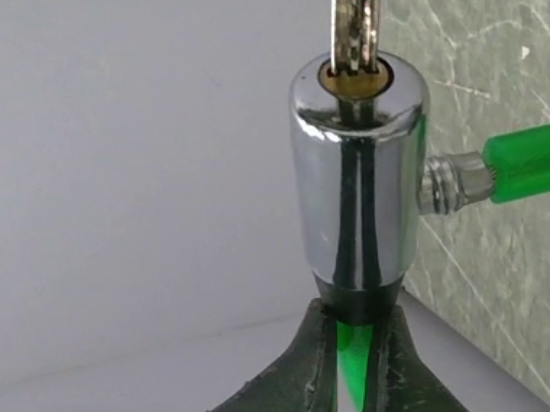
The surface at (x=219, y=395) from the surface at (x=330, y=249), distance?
618 millimeters

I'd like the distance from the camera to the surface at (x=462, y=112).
642 millimeters

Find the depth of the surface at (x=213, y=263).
812 millimeters

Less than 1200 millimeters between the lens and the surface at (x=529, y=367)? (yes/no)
Yes

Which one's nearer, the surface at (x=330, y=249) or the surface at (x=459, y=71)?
The surface at (x=330, y=249)

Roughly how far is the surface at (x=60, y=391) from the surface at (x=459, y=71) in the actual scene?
563 millimeters

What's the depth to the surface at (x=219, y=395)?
698 millimeters

